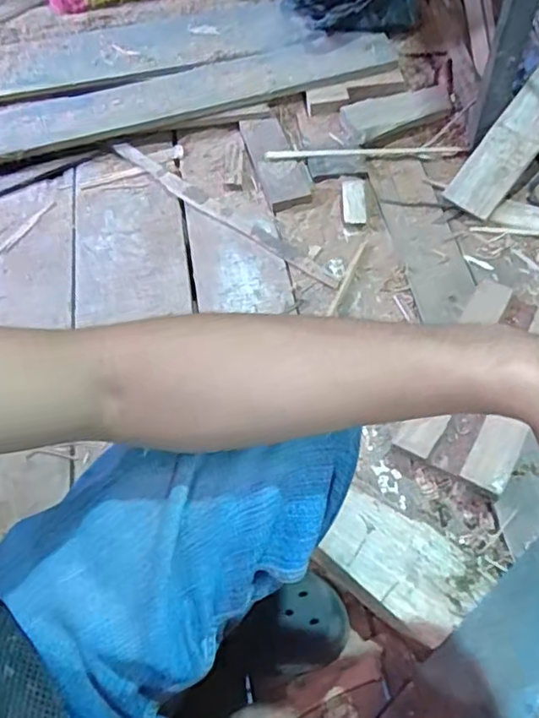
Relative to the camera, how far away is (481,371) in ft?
0.846

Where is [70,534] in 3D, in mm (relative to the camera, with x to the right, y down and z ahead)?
(-128, 112, 368)

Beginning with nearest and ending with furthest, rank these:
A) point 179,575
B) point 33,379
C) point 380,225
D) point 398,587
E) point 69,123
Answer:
1. point 33,379
2. point 179,575
3. point 398,587
4. point 380,225
5. point 69,123

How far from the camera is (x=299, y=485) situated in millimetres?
330

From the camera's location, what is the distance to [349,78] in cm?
108.3

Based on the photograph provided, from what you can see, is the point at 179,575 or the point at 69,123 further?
the point at 69,123

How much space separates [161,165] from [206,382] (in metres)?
0.884

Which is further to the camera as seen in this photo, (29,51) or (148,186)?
(29,51)

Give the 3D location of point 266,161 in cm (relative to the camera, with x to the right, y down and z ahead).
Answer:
(-0.5, -35.0, 102.0)

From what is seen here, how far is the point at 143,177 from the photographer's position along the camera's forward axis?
107.1 centimetres

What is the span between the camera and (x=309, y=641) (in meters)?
0.605

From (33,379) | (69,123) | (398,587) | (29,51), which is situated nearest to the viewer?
(33,379)

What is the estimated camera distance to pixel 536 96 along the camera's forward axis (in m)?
0.922

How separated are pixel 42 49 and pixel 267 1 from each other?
48.5 centimetres

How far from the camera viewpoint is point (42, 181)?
3.587 feet

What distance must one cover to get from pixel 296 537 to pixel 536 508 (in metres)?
0.491

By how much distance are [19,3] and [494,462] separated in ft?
4.513

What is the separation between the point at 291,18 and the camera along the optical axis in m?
1.141

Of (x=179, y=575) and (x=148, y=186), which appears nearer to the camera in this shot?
(x=179, y=575)

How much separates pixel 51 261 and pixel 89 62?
1.506ft

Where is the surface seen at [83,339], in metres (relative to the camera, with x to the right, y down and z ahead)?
(-0.101, -0.010, 0.312)

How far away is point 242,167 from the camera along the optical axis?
3.379 feet

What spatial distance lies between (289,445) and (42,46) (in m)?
1.251
